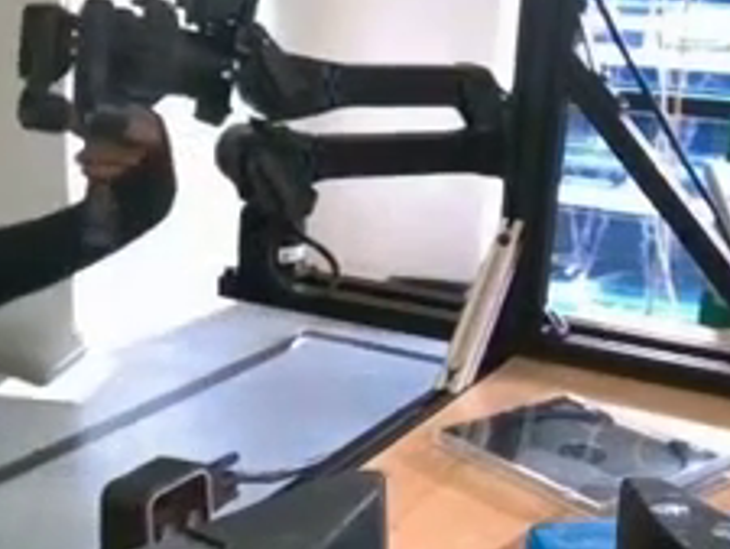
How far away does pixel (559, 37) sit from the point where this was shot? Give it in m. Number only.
0.795
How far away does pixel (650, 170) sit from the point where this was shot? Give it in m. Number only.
0.790
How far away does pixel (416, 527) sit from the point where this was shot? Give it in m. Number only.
0.527
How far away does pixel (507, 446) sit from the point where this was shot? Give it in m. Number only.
0.627
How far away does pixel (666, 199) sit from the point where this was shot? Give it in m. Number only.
0.788
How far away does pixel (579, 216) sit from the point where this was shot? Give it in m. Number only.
0.840
